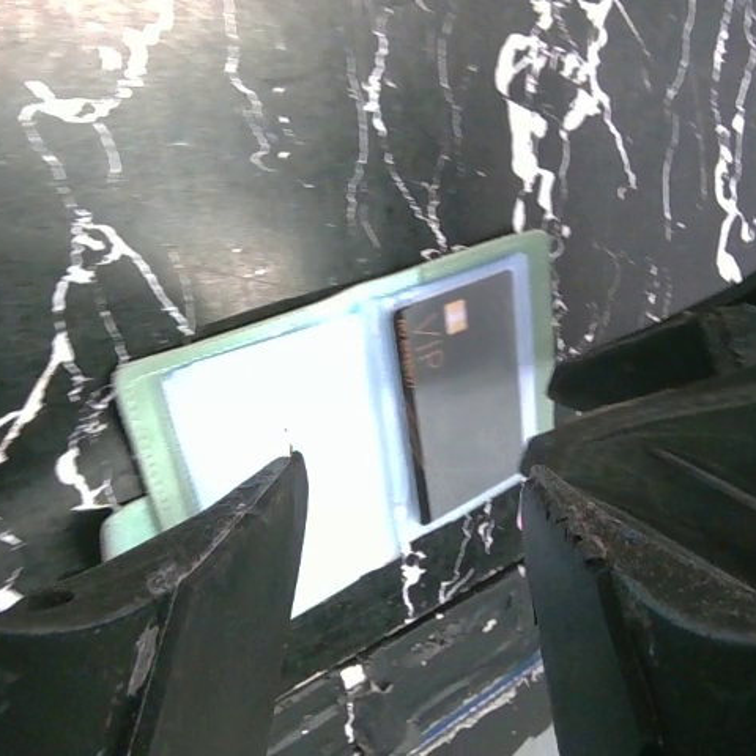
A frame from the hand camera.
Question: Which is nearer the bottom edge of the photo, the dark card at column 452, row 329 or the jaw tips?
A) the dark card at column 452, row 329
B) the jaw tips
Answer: B

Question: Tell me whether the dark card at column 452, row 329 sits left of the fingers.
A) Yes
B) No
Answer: B

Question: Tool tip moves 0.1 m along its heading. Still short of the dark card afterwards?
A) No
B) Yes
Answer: A

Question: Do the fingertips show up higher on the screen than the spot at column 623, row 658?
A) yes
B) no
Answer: A

